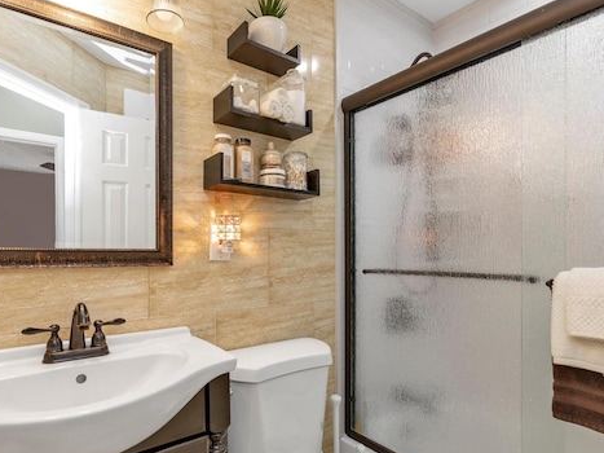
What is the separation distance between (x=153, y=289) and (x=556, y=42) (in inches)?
58.0

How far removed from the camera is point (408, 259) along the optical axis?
1.63m

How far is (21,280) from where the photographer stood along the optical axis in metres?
1.02

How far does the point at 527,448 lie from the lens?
4.14 ft

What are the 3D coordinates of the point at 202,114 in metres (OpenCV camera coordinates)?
(-0.38, -0.42, 1.41)

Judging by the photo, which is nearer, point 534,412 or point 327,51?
point 534,412

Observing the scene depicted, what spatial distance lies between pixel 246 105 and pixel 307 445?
1267mm

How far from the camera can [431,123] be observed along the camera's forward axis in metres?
1.55

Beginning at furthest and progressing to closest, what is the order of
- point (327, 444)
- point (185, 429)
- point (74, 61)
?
point (327, 444)
point (74, 61)
point (185, 429)

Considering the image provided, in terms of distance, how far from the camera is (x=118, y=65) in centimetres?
123

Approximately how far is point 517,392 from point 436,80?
3.79 ft

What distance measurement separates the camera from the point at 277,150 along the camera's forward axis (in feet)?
5.22

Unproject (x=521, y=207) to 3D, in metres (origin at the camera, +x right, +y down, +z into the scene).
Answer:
(0.70, -0.06, 1.28)

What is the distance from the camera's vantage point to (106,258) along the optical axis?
1.15 metres

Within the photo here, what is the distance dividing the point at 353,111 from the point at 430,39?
932 millimetres

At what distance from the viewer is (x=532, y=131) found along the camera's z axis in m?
1.27

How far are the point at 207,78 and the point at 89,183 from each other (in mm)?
591

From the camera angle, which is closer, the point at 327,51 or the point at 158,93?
the point at 158,93

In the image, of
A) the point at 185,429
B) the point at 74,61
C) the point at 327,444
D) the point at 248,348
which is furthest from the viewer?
the point at 327,444

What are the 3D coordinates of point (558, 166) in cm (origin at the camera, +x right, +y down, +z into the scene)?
(76, -18, 121)

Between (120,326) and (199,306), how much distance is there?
0.28 meters

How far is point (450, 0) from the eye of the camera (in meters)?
2.16

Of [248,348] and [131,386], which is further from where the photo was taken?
[248,348]
